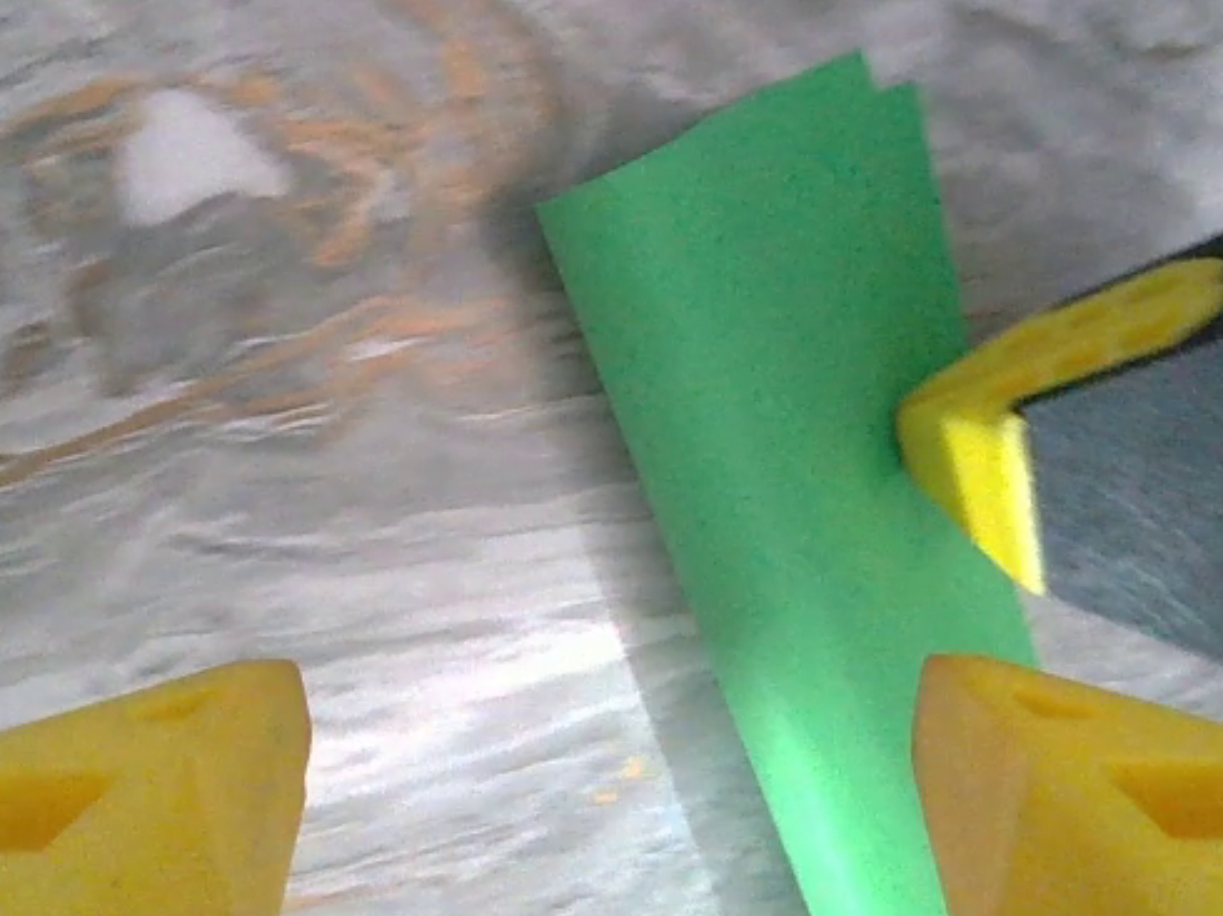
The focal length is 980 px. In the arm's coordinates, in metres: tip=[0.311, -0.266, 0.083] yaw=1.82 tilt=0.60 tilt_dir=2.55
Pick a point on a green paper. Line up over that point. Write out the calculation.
Green paper: pixel (762, 283)
Spot straight below the gripper: (407, 545)
Error right in the picture ≈ 0.059 m
Error up in the picture ≈ 0.042 m
Picture right, in the arm's axes = (cos(yaw), sin(yaw)) = (cos(1.82), sin(1.82)) = (-0.247, 0.969)
Picture up, in the arm's axes = (-sin(yaw), cos(yaw)) = (-0.969, -0.247)
Move = error right * picture right + error up * picture up = 0.059 * (-0.247, 0.969) + 0.042 * (-0.969, -0.247) = (-0.055, 0.047) m
Target = tip + move = (0.311, -0.266) + (-0.055, 0.047) = (0.256, -0.219) m
Length of the move = sqrt((-0.055)^2 + 0.047^2) = 0.072 m
Lined up before the move (within 0.02 m)? 0.072 >= 0.02, so no
